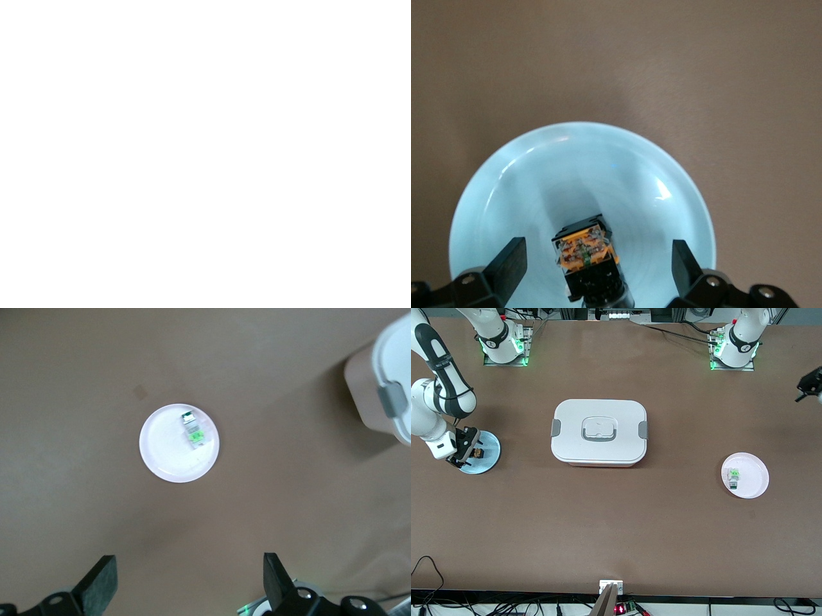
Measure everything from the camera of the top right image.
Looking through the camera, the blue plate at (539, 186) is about 0.18 m away.
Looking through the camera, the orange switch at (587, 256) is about 0.15 m away.
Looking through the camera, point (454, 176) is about 0.19 m away.
